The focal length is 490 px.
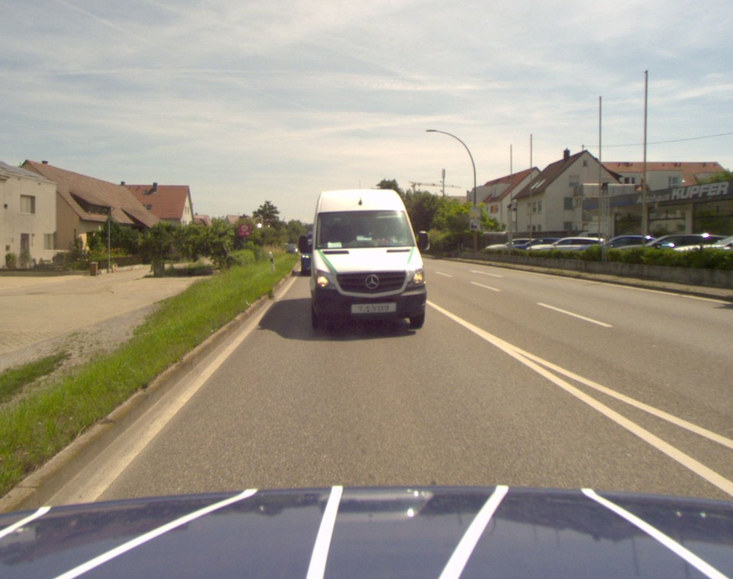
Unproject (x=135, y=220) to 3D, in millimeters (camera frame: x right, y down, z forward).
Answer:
(-29952, -9001, 60526)

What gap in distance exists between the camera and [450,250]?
43.0m

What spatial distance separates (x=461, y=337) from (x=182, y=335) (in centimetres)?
456

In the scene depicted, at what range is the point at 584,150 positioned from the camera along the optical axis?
5708cm

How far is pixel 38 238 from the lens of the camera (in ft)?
131

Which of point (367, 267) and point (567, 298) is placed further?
point (567, 298)

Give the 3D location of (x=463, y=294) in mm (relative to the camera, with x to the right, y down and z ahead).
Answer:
(2777, 86, 14598)

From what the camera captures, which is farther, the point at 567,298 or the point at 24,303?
the point at 24,303

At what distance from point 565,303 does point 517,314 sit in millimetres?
2305

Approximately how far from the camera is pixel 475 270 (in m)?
25.1

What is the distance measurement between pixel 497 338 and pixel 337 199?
154 inches

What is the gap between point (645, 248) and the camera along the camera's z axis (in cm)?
1764

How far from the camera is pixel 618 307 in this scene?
1161cm

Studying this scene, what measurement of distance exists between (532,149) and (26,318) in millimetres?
24743

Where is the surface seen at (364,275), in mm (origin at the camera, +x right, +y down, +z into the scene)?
(-66, -246, 7818)

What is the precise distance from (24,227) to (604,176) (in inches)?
2323

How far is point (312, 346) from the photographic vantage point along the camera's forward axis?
777 centimetres

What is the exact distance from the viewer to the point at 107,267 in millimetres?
34736

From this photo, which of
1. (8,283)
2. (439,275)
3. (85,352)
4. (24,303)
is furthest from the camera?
(8,283)

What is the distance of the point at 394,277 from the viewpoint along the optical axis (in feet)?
25.9

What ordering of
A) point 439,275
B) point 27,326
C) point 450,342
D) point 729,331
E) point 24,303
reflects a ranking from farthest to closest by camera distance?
point 439,275
point 24,303
point 27,326
point 729,331
point 450,342

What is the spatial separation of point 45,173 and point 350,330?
51330mm
